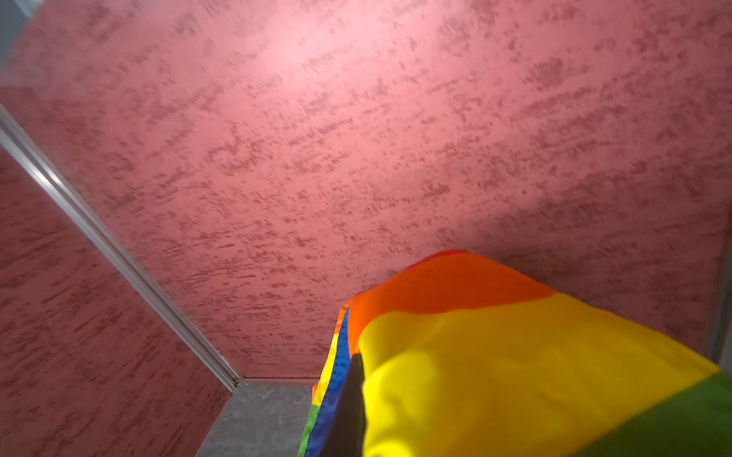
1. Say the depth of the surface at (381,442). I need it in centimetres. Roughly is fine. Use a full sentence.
Along the camera's viewing axis, the surface at (381,442) is 6 cm out.
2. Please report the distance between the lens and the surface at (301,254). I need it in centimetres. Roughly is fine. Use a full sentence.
The estimated depth of the surface at (301,254) from the camera is 54 cm.
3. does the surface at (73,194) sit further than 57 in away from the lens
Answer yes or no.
No
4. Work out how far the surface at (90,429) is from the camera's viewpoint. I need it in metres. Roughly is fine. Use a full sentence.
The range from the camera to the surface at (90,429) is 0.60 m.
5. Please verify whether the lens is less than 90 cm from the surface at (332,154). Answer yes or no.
Yes
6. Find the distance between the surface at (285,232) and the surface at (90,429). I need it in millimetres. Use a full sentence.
The segment joining the surface at (285,232) and the surface at (90,429) has a length of 653 mm.
